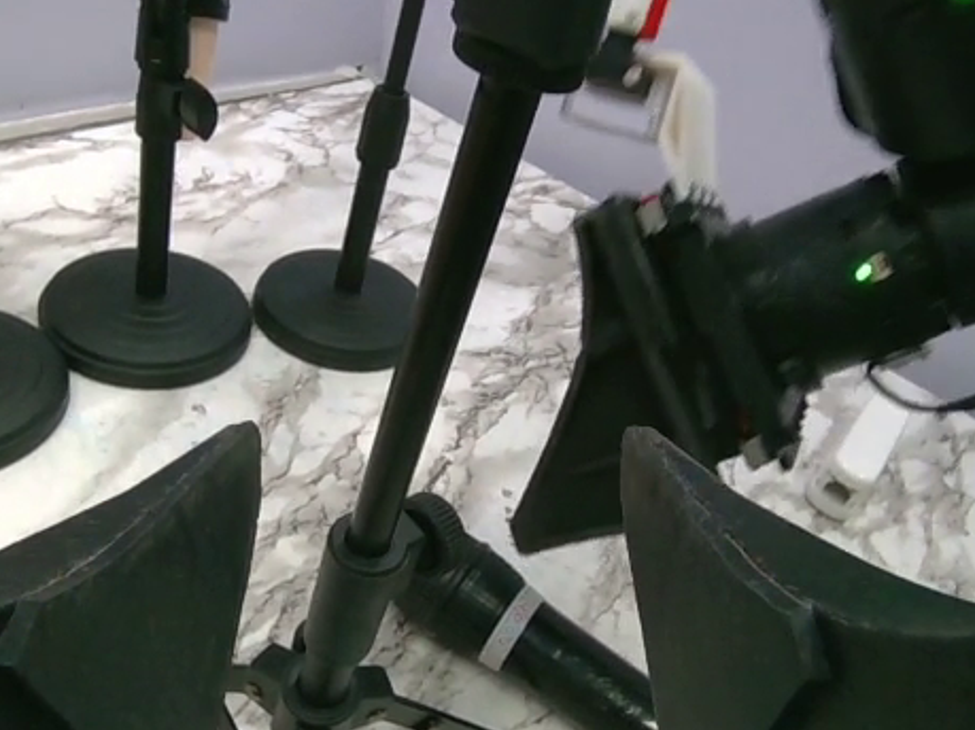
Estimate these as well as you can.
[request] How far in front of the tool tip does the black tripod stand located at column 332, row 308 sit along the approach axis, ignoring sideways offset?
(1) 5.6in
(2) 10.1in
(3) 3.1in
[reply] 2
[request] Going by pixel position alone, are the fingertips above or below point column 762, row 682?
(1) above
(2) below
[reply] 1
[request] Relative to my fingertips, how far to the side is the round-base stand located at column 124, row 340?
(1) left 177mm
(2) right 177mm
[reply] 1
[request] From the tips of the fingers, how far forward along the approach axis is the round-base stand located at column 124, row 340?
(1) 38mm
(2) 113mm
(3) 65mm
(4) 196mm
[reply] 4
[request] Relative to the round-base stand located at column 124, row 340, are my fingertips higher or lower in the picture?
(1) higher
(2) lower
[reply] 2
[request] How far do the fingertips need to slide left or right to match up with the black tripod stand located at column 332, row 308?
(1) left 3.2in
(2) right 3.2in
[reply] 1
